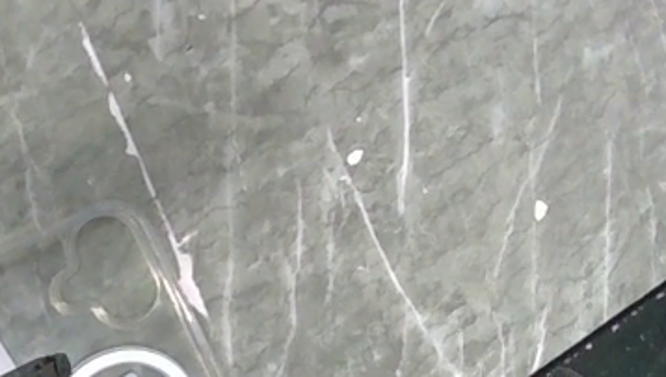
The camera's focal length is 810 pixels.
Please report the distance between the lens and the point at (136, 307). Roughly is fine.
Answer: approx. 29 centimeters
Please report the distance between the lens and the point at (415, 212). Roughly is fine.
Answer: approx. 35 centimeters
Please report the distance between the lens and the point at (293, 142). Roughly is fine.
Answer: approx. 32 centimeters
Please report the distance between the lens and the point at (335, 103). Roughly is fine.
Answer: approx. 33 centimeters
Please report the distance between the lens and the point at (477, 223). Roughly is fine.
Answer: approx. 37 centimeters
Please report the distance between the lens and the point at (121, 10). Roughly is fine.
Answer: approx. 29 centimeters
